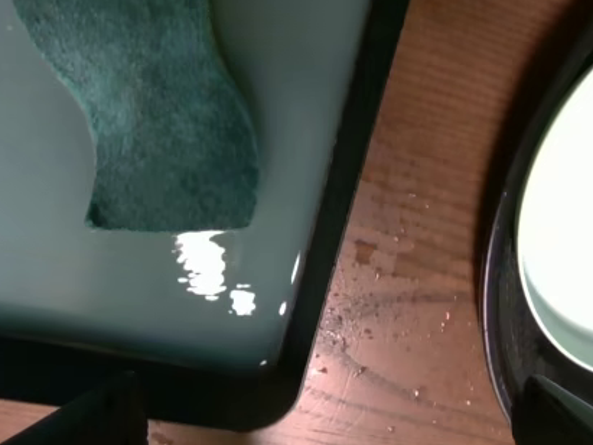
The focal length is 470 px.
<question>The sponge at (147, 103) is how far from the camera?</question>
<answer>177 millimeters</answer>
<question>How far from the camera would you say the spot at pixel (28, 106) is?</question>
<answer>198 millimeters</answer>
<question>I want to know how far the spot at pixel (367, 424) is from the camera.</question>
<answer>258 millimeters</answer>
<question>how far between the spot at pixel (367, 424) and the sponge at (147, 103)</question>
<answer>200 millimeters</answer>
